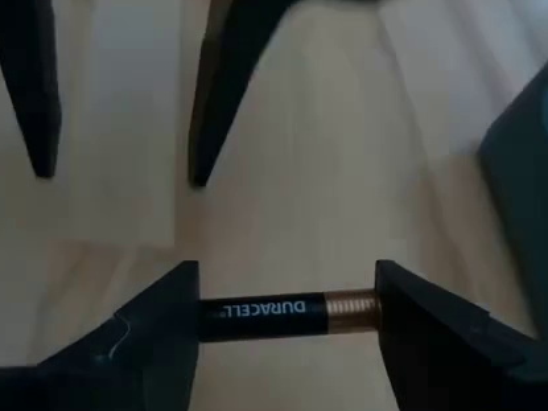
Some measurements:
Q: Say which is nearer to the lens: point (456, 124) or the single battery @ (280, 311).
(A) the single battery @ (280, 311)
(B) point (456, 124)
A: (A)
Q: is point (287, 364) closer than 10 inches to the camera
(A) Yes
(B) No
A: (A)
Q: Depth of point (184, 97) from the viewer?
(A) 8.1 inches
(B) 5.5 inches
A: (A)
